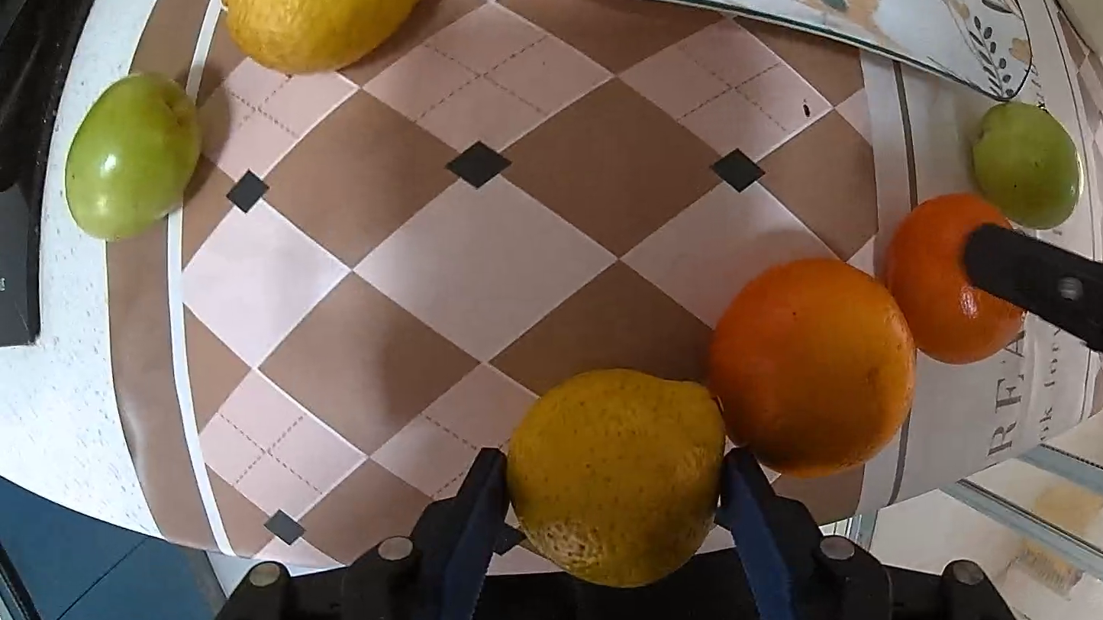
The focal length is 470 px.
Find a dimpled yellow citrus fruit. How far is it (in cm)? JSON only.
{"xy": [615, 457], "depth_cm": 9.4}
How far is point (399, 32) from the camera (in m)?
0.12
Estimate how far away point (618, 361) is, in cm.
14.4
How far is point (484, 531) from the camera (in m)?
0.09
